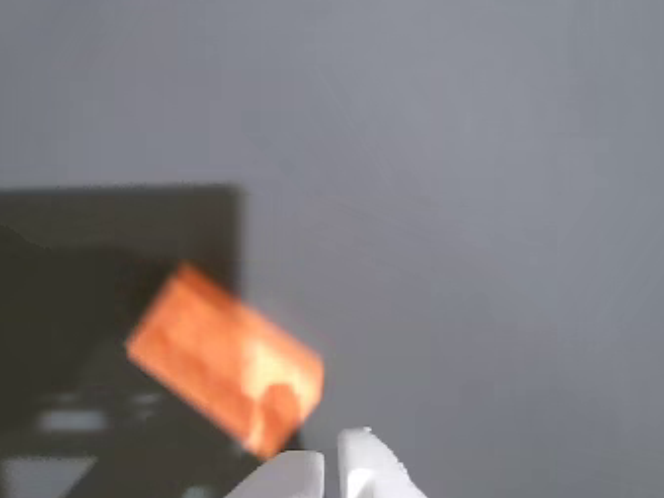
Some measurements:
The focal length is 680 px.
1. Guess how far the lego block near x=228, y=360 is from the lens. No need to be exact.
13 cm
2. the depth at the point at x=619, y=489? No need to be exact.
14 cm
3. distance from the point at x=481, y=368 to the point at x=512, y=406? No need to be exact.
1 cm
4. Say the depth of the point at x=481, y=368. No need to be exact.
13 cm
